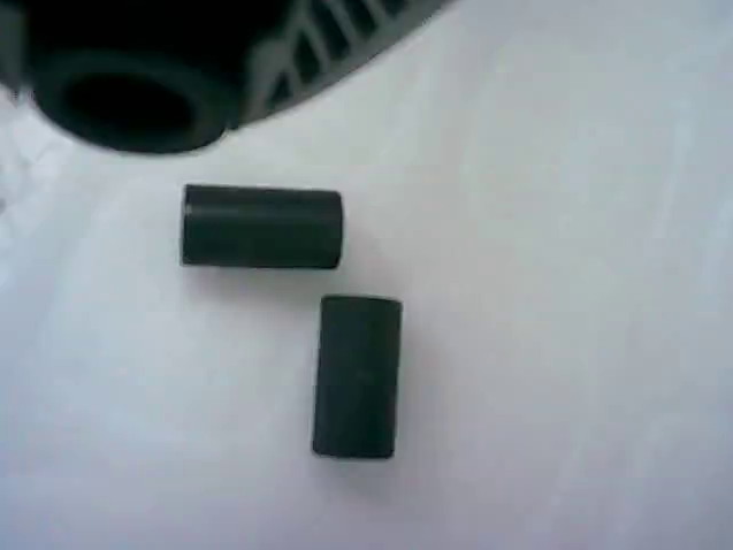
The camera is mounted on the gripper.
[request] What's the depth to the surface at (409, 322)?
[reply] 26.8 cm
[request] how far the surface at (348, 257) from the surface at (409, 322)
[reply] 4.6 cm
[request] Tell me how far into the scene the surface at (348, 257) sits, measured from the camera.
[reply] 26.5 cm
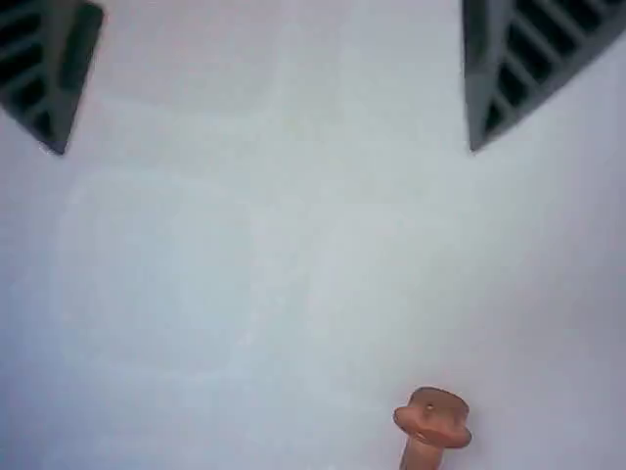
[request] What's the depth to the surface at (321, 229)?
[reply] 25.0 cm
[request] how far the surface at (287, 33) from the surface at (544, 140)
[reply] 15.8 cm
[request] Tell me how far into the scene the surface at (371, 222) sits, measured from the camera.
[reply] 25.1 cm
